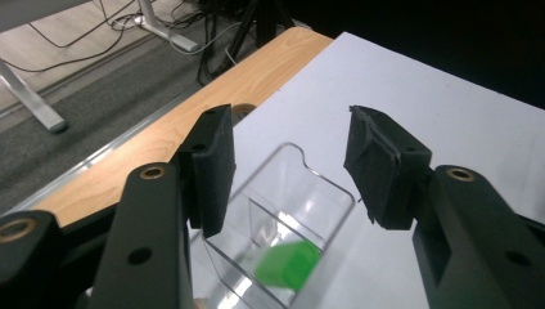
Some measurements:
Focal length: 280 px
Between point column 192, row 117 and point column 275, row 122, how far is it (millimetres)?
About 117 mm apart.
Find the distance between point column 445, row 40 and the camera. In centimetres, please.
Approximately 102.3 cm.
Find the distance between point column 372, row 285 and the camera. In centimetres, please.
The depth is 23.5 cm.
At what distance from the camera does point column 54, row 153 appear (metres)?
I'd estimate 1.111 m.
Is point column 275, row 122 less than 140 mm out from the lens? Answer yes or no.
No
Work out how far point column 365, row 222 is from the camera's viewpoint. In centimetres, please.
Maybe 26.9 cm.
